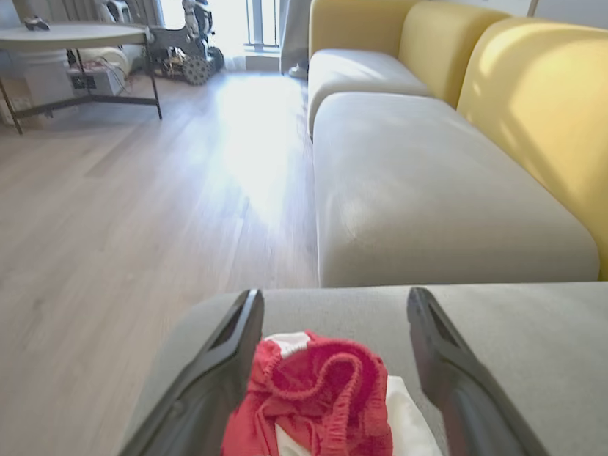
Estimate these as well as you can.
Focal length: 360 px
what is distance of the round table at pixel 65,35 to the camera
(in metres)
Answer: 1.95 m
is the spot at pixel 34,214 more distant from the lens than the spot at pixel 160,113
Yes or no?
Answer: no
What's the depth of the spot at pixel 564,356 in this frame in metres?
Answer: 0.43 m
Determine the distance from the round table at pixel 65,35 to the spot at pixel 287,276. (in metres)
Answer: 1.83 m
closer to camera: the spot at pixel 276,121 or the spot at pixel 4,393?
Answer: the spot at pixel 4,393
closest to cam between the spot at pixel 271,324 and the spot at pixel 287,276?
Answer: the spot at pixel 271,324
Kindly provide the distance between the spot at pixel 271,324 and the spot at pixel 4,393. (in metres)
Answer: 0.70 m
